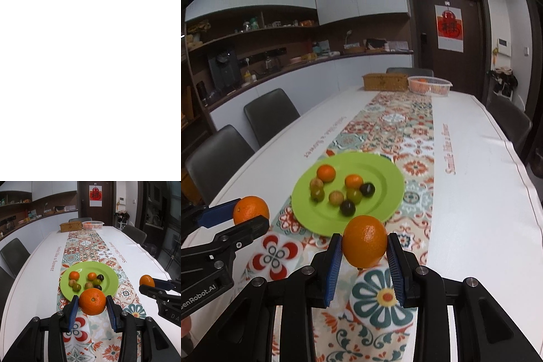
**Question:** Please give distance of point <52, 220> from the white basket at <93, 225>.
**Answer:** 126.6cm

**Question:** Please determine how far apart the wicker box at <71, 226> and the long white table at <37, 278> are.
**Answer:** 76.7cm

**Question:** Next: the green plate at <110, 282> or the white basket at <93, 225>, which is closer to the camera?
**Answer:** the green plate

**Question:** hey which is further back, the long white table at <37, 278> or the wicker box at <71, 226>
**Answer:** the wicker box

